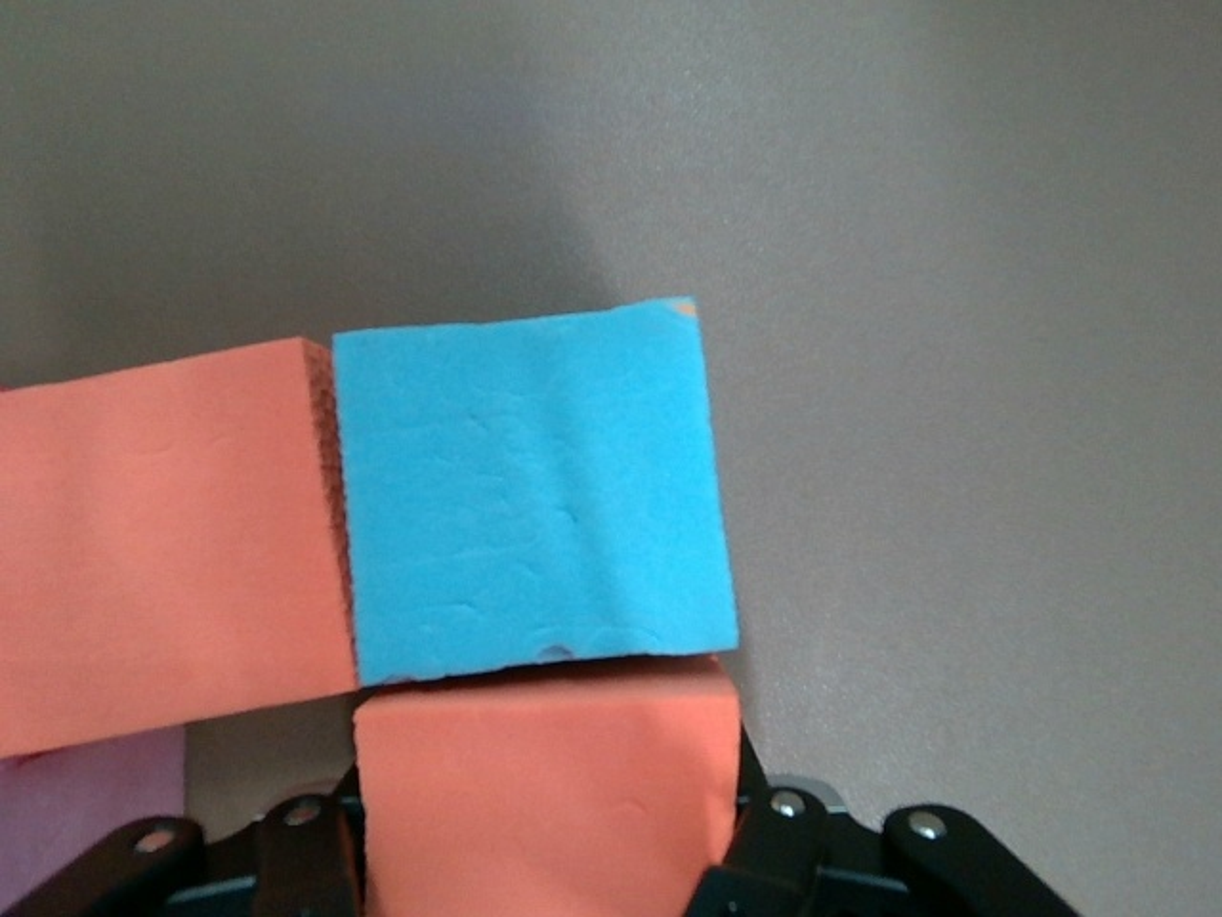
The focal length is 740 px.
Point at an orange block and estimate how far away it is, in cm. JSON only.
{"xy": [176, 577], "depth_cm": 11.6}
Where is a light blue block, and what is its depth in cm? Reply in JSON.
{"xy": [531, 472], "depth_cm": 12.0}
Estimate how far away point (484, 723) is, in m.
0.110
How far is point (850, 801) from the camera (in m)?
0.174
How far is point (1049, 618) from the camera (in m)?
0.178
